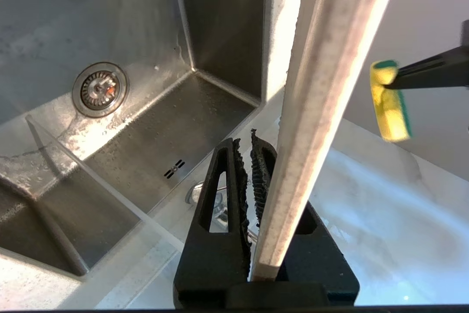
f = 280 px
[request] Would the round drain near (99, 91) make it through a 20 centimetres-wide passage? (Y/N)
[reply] Y
